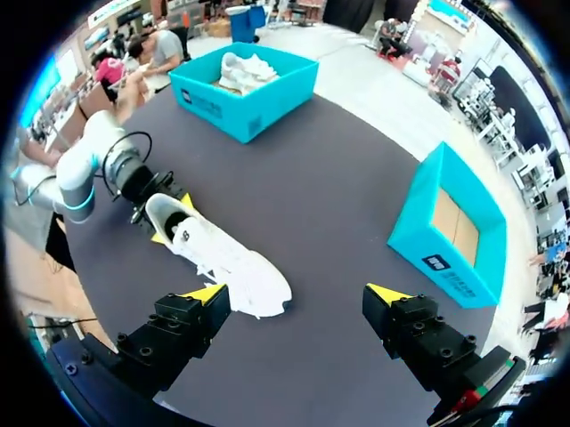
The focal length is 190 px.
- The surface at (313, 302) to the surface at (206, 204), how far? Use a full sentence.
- Measured point to point, the surface at (313, 302) and the surface at (206, 204) are 29.5 cm apart.
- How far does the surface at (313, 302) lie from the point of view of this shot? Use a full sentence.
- The distance between the lens and the surface at (313, 302) is 32.6 cm.
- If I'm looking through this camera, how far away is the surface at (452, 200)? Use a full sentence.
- The surface at (452, 200) lies at roughly 45.5 cm from the camera.
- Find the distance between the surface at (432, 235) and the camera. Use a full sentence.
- The range from the camera to the surface at (432, 235) is 26.4 cm.
